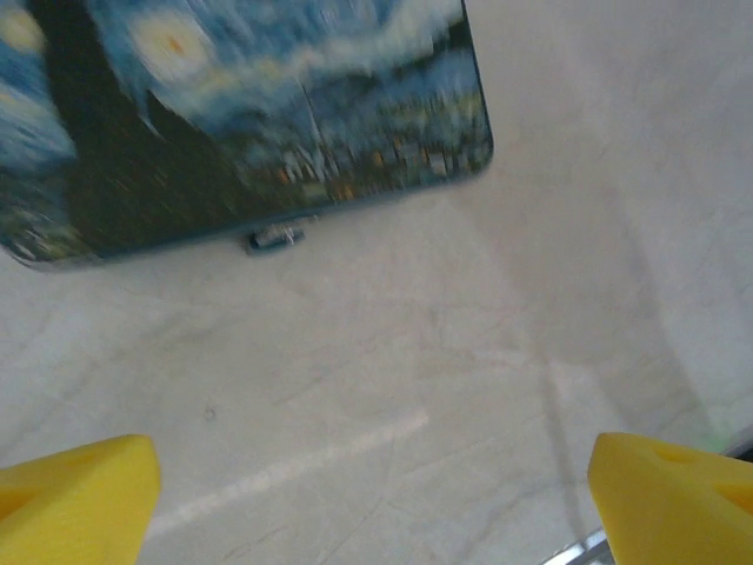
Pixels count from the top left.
The left/right gap between the gripper fingers and the box at (x=237, y=118) measures 4.4 centimetres to the left.
The approach depth from the fingertips to the box at (x=237, y=118) is about 9.3 centimetres.
